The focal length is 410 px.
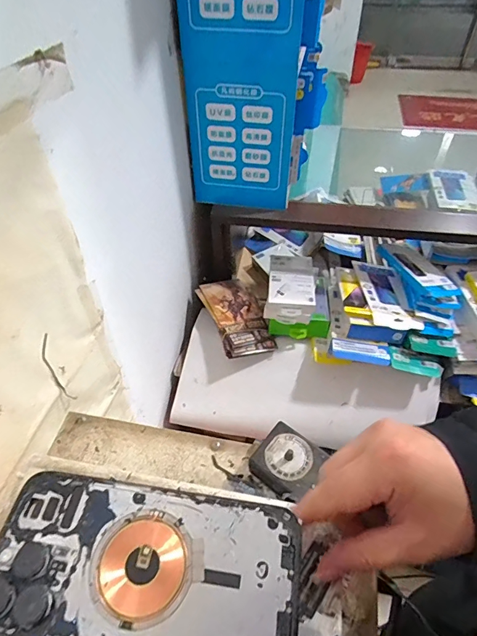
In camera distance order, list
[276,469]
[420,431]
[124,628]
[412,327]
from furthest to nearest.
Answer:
[412,327] > [276,469] > [420,431] > [124,628]

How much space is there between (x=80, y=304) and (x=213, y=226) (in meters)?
0.50

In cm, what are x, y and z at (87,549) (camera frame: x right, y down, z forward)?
(-8.0, 12.3, 21.5)

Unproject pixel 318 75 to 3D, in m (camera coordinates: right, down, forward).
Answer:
(0.157, -0.474, 0.793)

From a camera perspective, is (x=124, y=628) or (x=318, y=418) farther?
(x=318, y=418)

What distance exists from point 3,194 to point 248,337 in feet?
2.07

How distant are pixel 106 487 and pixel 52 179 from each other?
0.34 meters

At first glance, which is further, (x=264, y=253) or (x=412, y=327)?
(x=264, y=253)

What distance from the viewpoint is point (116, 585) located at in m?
0.20

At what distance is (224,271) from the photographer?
101.4 centimetres

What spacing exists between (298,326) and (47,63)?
26.79 inches

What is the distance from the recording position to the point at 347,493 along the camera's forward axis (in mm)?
234

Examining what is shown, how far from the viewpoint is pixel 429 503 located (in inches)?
8.86

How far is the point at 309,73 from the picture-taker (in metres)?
0.77

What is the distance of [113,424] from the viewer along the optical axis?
0.41 meters

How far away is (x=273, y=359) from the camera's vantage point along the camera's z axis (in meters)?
0.95

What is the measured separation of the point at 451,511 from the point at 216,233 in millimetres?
825

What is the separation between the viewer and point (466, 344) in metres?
0.90

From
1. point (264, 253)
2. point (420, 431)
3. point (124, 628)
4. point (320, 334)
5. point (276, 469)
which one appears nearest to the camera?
point (124, 628)

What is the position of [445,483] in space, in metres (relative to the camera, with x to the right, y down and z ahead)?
(0.114, 0.091, 0.224)

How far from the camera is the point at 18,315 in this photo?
416 mm

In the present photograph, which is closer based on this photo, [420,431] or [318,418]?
[420,431]
